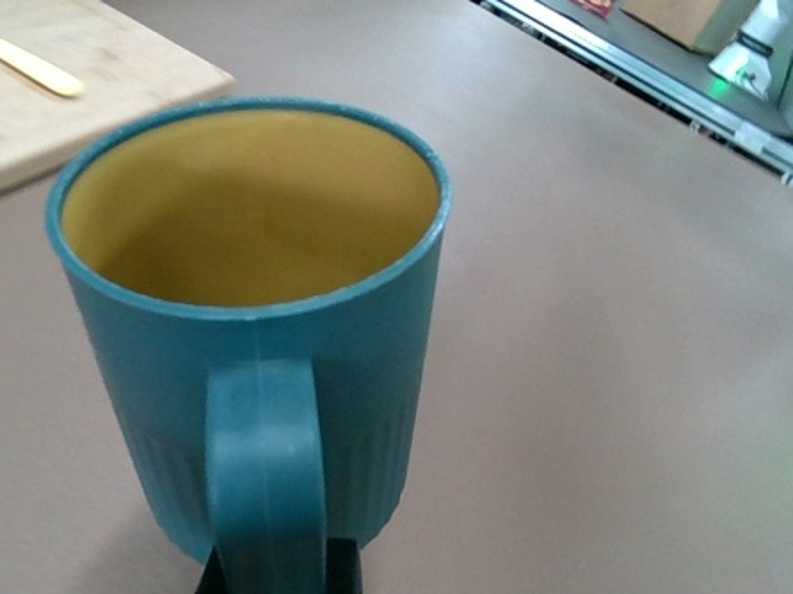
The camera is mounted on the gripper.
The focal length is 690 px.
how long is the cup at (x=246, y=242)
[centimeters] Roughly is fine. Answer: I'd say 11 cm.
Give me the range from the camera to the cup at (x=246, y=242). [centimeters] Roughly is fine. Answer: Around 17 cm.
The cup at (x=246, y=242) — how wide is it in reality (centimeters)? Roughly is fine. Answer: Just about 7 cm.
